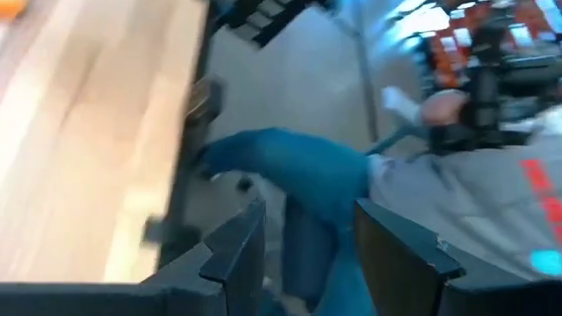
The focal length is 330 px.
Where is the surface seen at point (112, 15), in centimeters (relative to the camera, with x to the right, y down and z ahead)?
(-20.2, -17.0, 38.5)

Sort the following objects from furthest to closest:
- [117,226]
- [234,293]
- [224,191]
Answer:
[224,191], [117,226], [234,293]

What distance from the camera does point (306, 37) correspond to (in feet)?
7.20

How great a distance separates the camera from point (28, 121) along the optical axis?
0.29 metres

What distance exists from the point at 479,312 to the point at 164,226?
0.33 m

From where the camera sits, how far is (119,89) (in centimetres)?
35.7

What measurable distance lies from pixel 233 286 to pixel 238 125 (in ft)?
4.77

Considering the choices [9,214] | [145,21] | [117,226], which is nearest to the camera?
[9,214]

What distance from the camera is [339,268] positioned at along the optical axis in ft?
2.59

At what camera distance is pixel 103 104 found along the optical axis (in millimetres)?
339

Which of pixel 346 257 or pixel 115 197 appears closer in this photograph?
pixel 115 197

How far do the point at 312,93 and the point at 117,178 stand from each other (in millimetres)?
1757

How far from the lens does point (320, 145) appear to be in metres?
0.91

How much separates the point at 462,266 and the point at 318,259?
2.620 ft

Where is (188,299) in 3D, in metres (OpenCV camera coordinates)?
(-0.012, 0.018, 0.042)

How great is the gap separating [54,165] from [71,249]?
0.08 metres

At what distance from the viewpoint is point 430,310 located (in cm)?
6.1

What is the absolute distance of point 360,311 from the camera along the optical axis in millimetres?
748

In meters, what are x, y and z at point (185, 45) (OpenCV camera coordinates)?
(-0.131, -0.154, 0.446)

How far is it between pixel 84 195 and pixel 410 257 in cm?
30.9

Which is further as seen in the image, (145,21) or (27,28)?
(145,21)

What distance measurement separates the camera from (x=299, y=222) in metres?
0.89
